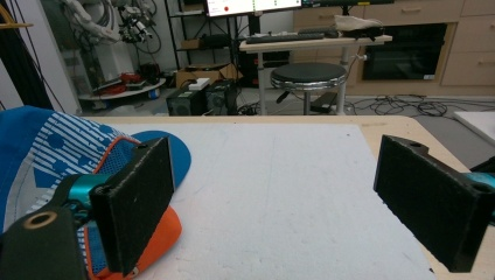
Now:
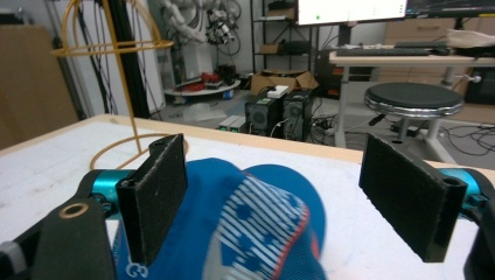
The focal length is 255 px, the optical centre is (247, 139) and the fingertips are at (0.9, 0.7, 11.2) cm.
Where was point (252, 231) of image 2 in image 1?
[66, 156]
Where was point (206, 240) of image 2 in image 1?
[14, 165]
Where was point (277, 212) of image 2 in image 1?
[86, 137]
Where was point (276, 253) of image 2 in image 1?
[88, 170]
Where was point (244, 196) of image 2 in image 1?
[53, 127]
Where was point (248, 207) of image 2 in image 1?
[57, 135]
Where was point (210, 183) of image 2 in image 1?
[12, 117]
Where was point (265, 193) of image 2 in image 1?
[74, 123]
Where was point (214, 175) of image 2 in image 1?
[18, 111]
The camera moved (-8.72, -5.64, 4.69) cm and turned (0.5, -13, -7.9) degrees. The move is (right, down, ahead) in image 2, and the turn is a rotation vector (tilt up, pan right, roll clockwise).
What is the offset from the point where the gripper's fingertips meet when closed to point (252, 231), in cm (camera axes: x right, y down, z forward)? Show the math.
Match in image 1: (66, 156)
Lens distortion: small
Corrected for the turn = (66, 156) rotated by (-0.5, 13, 7.9) degrees = (141, 138)
Disparity in x = 141 - 252 = -111 px
Pixels from centre = 141 - 247 = -106 px
Depth = (focal length * move right - pixels from centre * move ahead) / disparity = (255 * (-8.72) - (-106) * 4.69) / (-111) = (-2223.6 - (-497.14)) / (-111) = -1726.46 / (-111) = 15.6 cm
Right of the camera = (x - centre x) * depth / focal length = (252 - 247) * 15.6 / 255 = 0.3 cm
Down from the camera = (y - centre y) * depth / focal length = (231 - 139) * 15.6 / 255 = 5.6 cm
From the fingertips = (right, down, depth) - fingertips = (0.3, 5.6, 15.6) - (0.9, 0.7, 11.2) = (-0.6, 4.9, 4.4) cm
If I closed now, would that point be between the fingertips? no
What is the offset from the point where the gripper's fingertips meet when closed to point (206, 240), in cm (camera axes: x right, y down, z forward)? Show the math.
Match in image 1: (14, 165)
Lens distortion: small
Corrected for the turn = (14, 165) rotated by (-0.5, 13, 7.9) degrees = (102, 139)
Disparity in x = 102 - 206 = -104 px
Pixels from centre = 102 - 247 = -145 px
Depth = (focal length * move right - pixels from centre * move ahead) / disparity = (255 * (-8.72) - (-145) * 4.69) / (-104) = (-2223.6 - (-680.05)) / (-104) = -1543.55 / (-104) = 14.8 cm
Right of the camera = (x - centre x) * depth / focal length = (206 - 247) * 14.8 / 255 = -2.4 cm
Down from the camera = (y - centre y) * depth / focal length = (240 - 139) * 14.8 / 255 = 5.9 cm
From the fingertips = (right, down, depth) - fingertips = (-2.4, 5.9, 14.8) - (0.9, 0.7, 11.2) = (-3.3, 5.2, 3.6) cm
If I closed now, would that point be between the fingertips? no
